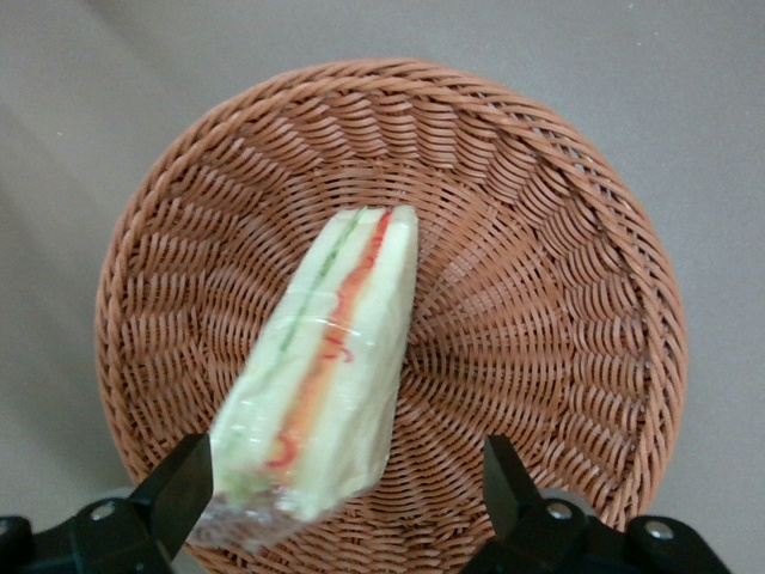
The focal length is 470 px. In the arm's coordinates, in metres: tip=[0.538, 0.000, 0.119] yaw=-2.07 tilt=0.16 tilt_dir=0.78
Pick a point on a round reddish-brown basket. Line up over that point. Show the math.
Round reddish-brown basket: pixel (548, 335)
Where the gripper would land: (355, 434)
Offset right in the image ≈ 0.086 m
Offset up in the image ≈ 0.018 m
Image right, in the arm's axes = (cos(yaw), sin(yaw)) = (cos(-2.07), sin(-2.07)) = (-0.479, -0.878)
Image up, in the arm's axes = (-sin(yaw), cos(yaw)) = (0.878, -0.479)
Move = offset right × image right + offset up × image up = 0.086 × (-0.479, -0.878) + 0.018 × (0.878, -0.479) = (-0.025, -0.084) m
Goal = tip + move = (0.538, 0.000) + (-0.025, -0.084) = (0.513, -0.084) m
Distance to move = √((-0.025)² + (-0.084)²) = 0.088 m
Lined up before the move (within 0.02 m)? 0.088 ≥ 0.02, so no
